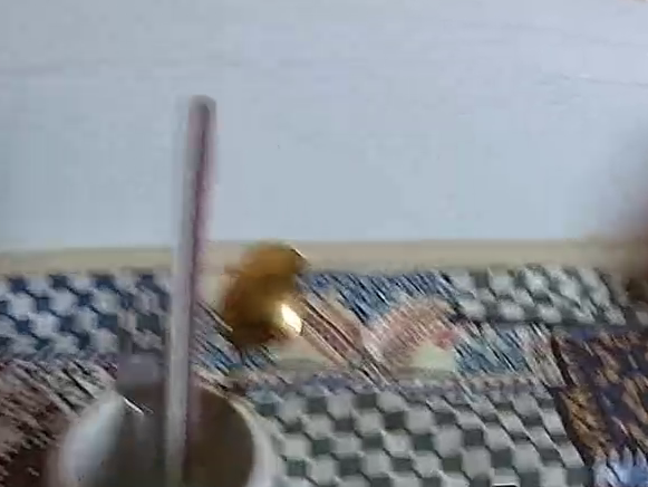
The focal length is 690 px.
Is the object at (262, 301) more than 3 inches wide, edge to edge? Format: JSON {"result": false}
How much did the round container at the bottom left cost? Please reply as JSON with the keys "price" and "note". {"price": null, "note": "The photo can't show what the container cost."}
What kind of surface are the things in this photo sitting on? They are on a patterned, patchwork-like cloth or covering with checked areas in dark and light colours.
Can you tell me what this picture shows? It is a blurry view of a round, cup-like container with a long thin stick-like object upright at it, and a shiny golden-brown object behind, on a patterned surface in front of a plain pale background.
